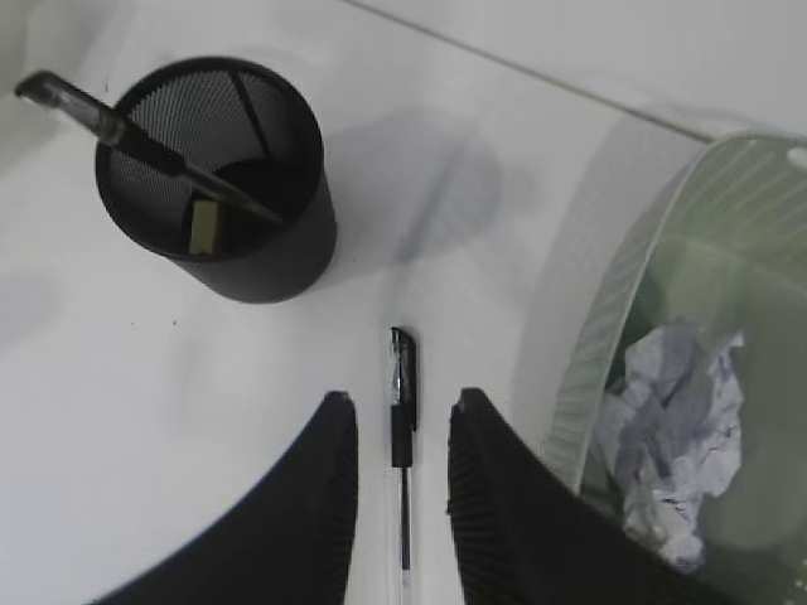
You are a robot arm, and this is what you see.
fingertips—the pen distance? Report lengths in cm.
19.1 centimetres

